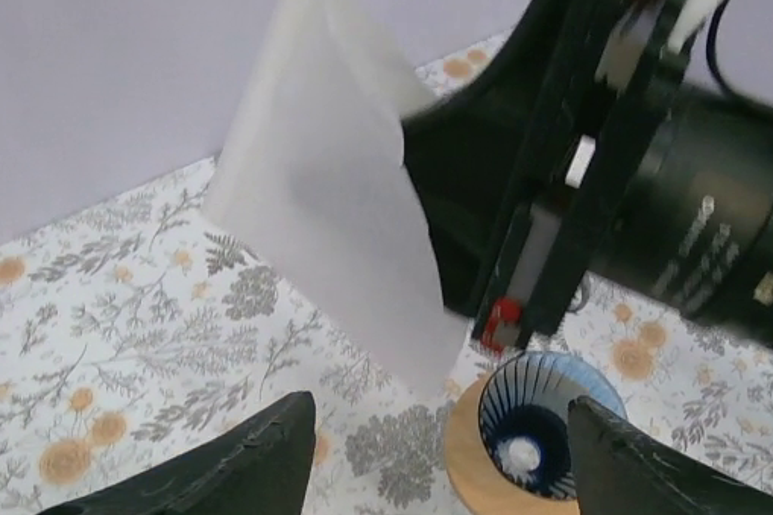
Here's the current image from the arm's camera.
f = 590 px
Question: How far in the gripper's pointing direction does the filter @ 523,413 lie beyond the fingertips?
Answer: 14.4 cm

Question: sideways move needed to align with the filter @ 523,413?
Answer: right 5.5 cm

